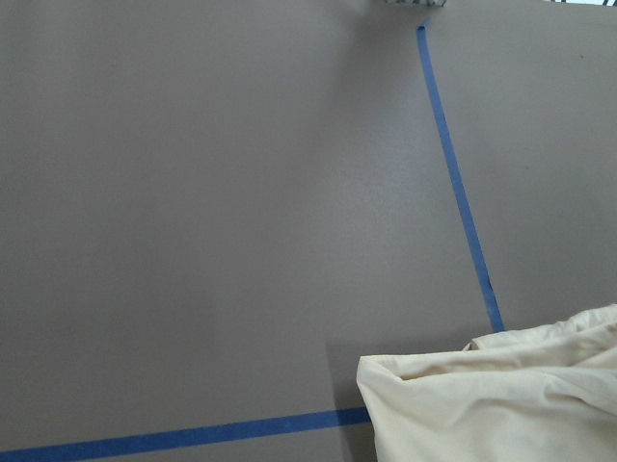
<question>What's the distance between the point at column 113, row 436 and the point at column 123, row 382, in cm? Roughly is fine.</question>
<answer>3 centimeters</answer>
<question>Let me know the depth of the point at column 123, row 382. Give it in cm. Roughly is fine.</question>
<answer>29 centimeters</answer>
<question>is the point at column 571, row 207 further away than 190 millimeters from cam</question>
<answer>Yes</answer>
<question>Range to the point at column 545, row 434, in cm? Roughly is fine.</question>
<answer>32 centimeters</answer>
